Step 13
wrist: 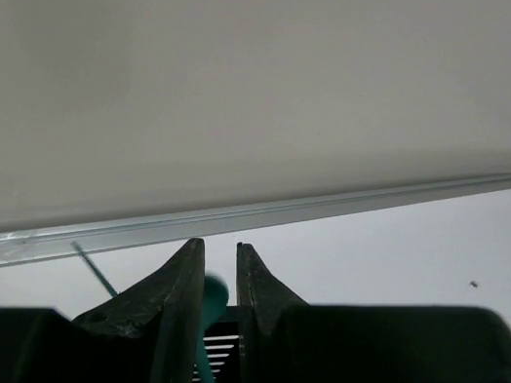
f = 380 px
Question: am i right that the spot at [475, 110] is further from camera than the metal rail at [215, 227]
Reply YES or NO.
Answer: YES

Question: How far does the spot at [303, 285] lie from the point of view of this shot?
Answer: Roughly 423 mm.

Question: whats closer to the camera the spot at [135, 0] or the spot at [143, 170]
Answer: Looks like the spot at [135, 0].

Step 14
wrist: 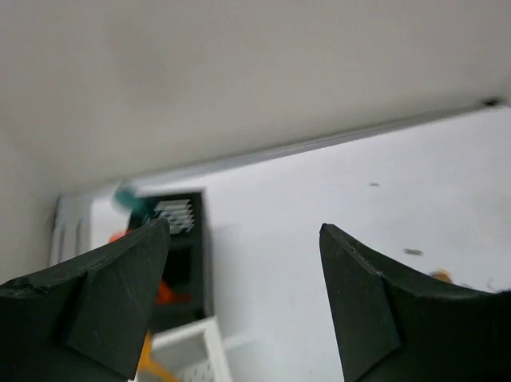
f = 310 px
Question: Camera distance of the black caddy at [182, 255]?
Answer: Its depth is about 427 mm.

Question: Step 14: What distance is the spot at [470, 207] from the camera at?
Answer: It's 628 mm away.

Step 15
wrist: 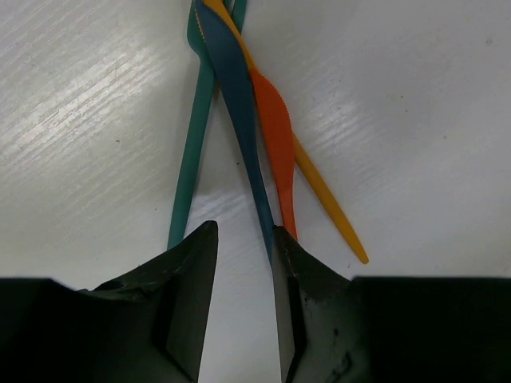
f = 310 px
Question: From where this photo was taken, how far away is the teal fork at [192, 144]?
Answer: 151 mm or so.

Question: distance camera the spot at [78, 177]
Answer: Its depth is about 150 mm.

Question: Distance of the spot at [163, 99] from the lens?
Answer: It's about 143 mm away.

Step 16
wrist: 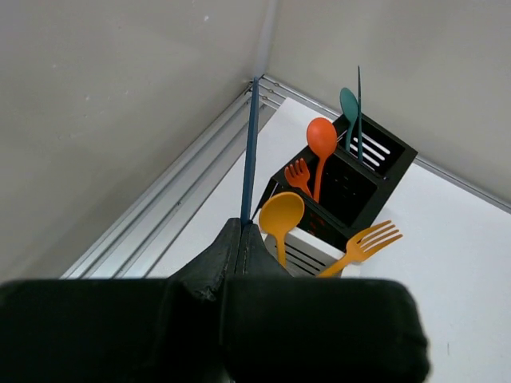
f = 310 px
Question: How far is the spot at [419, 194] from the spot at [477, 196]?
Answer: roughly 155 mm

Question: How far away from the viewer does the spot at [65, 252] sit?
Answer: Approximately 362 mm.

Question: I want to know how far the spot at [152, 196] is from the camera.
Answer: Depth: 443 mm.

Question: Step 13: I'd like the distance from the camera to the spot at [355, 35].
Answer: 394 mm or so.

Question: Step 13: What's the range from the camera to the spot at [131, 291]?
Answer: It's about 93 mm away.

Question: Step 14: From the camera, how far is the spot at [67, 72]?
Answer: I'd estimate 494 mm.

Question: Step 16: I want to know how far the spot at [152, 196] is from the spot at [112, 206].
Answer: Straight line: 57 mm.

